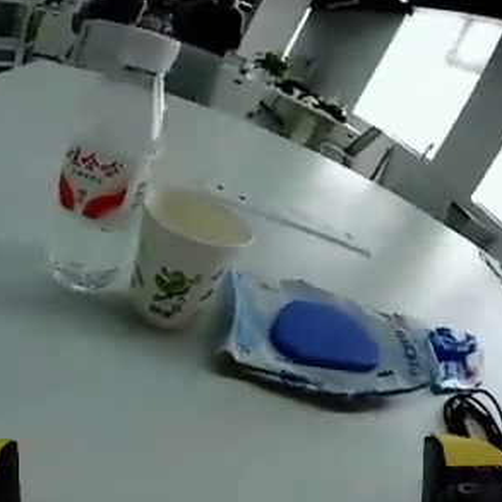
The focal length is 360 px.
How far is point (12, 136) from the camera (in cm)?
38.1
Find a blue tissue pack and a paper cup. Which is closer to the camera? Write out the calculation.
Blue tissue pack: at (300, 338), depth ≈ 29.0 cm
Paper cup: at (201, 261), depth ≈ 21.8 cm
Comparison: 21.8 < 29.0
Closer to the camera: paper cup
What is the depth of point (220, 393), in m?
0.231
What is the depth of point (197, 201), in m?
0.248
